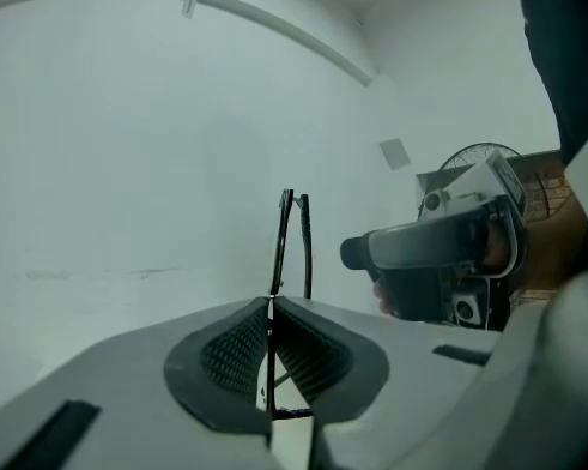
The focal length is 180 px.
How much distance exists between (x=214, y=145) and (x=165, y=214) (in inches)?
10.03

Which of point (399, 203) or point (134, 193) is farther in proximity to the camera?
point (399, 203)

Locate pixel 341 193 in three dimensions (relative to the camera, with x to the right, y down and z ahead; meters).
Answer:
(0.231, -0.193, 0.846)

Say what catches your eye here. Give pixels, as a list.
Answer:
- glasses (280,241)

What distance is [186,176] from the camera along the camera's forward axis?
1.423ft

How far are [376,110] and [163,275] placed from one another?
1.52 meters

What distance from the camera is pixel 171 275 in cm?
43.1

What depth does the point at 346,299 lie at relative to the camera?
0.90 metres

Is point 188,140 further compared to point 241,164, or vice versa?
point 241,164

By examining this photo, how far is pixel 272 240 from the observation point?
0.62m

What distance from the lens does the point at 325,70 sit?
0.78 m

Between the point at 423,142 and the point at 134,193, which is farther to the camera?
the point at 423,142

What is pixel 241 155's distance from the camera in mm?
531

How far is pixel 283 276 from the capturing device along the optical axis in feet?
2.17

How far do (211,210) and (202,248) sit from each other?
116 millimetres

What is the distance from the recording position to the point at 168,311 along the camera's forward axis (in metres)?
0.43

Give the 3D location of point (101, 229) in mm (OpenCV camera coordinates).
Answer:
(-480, 4, 306)

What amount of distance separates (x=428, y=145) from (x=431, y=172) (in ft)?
0.56
